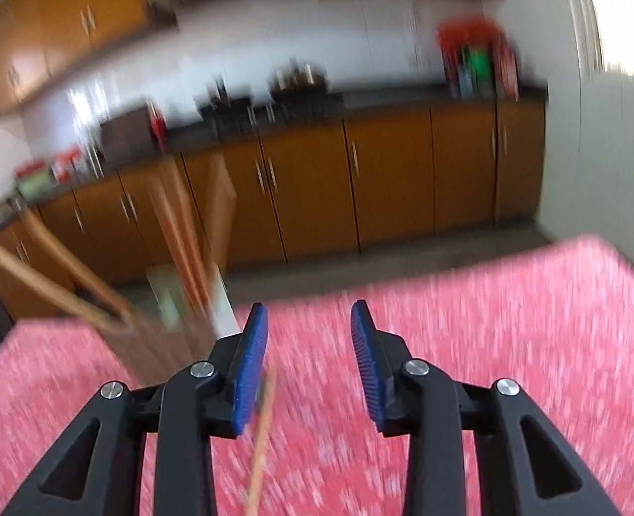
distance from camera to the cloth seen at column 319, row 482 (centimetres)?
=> 22.0 centimetres.
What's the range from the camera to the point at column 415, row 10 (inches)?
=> 53.9 inches.
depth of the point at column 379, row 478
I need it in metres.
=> 0.215 metres.
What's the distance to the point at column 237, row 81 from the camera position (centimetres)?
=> 157.4 centimetres.
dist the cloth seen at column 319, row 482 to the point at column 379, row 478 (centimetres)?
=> 5.3 centimetres.
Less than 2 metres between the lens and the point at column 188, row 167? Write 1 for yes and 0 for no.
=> 1
